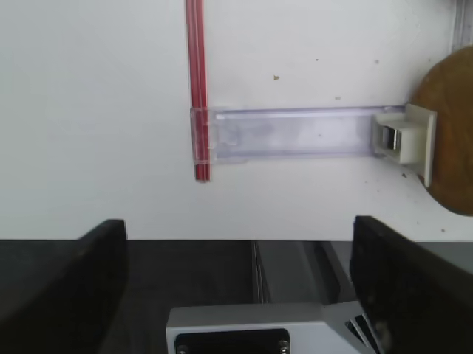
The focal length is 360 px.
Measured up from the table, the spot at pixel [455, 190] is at six centimetres.
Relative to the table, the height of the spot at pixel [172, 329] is three centimetres.
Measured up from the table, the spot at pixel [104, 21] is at zero centimetres.
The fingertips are fourteen centimetres off the table.
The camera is twenty-five centimetres above the table.
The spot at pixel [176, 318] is two centimetres above the table.
